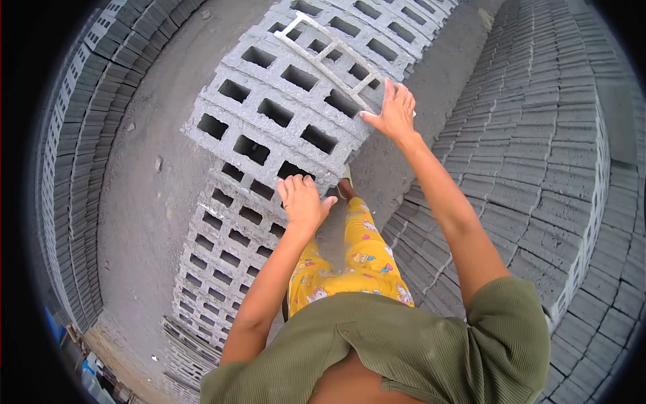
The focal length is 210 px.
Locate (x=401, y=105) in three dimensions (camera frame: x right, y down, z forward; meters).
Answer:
(0.112, -0.202, 0.370)

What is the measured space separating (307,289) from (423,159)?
1.164 ft

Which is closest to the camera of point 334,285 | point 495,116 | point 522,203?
point 334,285

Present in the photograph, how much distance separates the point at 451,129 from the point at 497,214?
2.415 ft

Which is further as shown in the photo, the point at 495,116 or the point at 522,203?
the point at 495,116

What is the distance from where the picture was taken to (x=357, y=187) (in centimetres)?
117.1

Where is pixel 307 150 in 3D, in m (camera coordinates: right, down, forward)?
(-0.082, -0.119, 0.427)

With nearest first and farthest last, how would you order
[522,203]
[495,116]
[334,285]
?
[334,285], [522,203], [495,116]

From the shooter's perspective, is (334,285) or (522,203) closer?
(334,285)

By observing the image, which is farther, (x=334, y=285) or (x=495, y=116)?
(x=495, y=116)

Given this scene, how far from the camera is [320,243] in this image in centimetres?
121.5

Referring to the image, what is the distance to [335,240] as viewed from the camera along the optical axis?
1231mm

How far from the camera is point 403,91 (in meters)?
0.366

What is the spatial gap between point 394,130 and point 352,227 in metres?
0.372

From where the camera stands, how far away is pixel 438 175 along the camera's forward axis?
1.068 feet

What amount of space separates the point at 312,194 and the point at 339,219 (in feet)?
2.698

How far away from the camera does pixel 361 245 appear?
0.591m

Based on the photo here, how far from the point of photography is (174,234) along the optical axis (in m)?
1.043

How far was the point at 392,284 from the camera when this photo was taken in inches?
16.28

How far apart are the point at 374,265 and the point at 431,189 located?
0.884 ft

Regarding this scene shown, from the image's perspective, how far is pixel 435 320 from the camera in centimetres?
16.6

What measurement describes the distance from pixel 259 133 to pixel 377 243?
42.8 centimetres

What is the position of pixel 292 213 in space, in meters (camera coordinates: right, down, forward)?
(-0.099, 0.012, 0.374)
